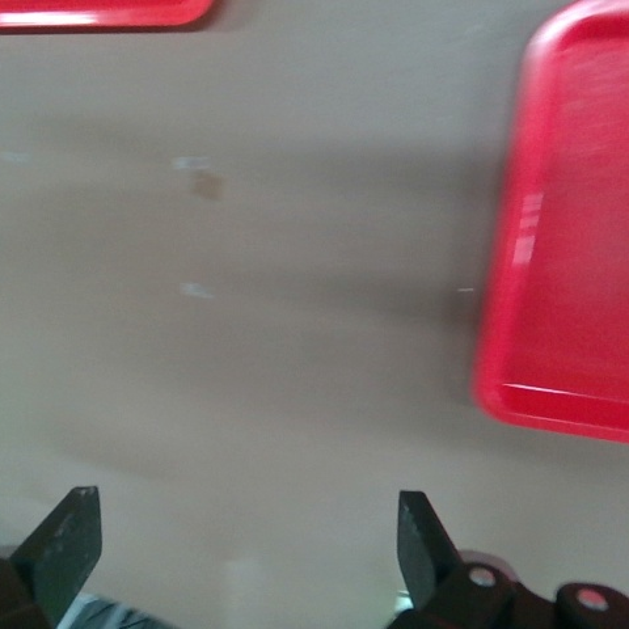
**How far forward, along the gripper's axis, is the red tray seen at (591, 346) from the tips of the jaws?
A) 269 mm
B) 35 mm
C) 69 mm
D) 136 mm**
A

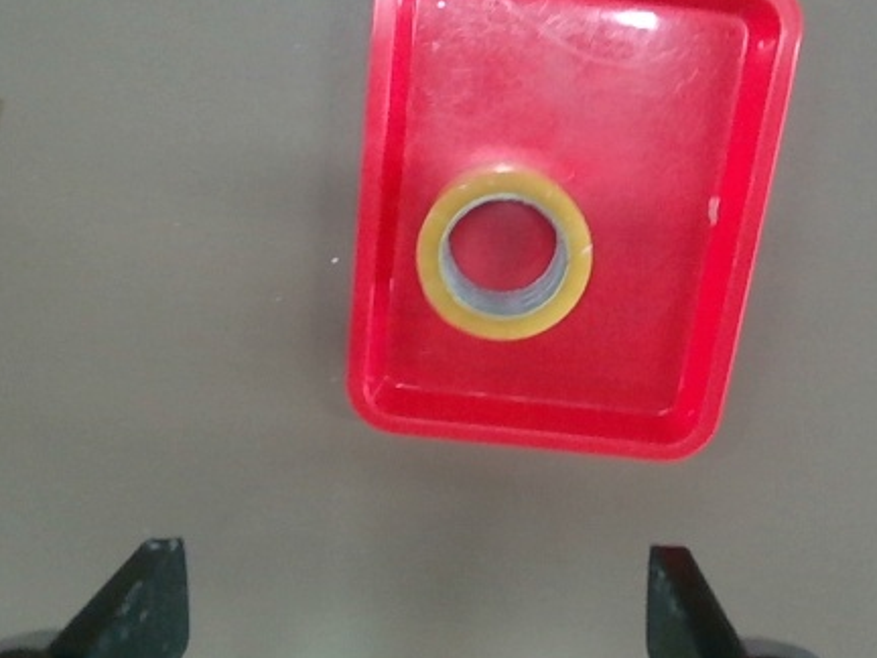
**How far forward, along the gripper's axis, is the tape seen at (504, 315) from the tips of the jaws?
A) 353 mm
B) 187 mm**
A

